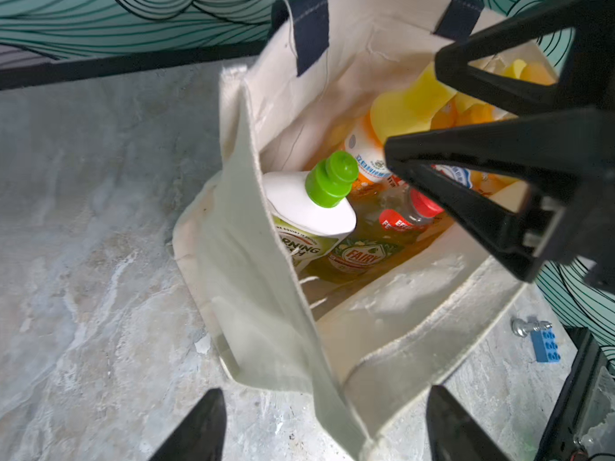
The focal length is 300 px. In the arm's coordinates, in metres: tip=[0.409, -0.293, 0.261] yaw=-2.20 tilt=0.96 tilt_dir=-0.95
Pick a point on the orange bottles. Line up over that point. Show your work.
Orange bottles: pixel (366, 147)
Going straight down, the gripper lands at: (222, 379)
Gap right in the picture ≈ 0.075 m
Gap up in the picture ≈ 0.170 m
Picture right, in the arm's axes = (cos(yaw), sin(yaw)) = (cos(-2.20), sin(-2.20)) = (-0.589, -0.808)
Picture up, in the arm's axes = (-sin(yaw), cos(yaw)) = (0.808, -0.589)
Move = gap right * picture right + gap up * picture up = 0.075 * (-0.589, -0.808) + 0.170 * (0.808, -0.589) = (0.093, -0.161) m
New position = tip + move = (0.409, -0.293) + (0.093, -0.161) = (0.502, -0.454) m
Distance to move = sqrt(0.093^2 + (-0.161)^2) = 0.186 m
Lined up before the move (within 0.02 m)? 0.186 >= 0.02, so no
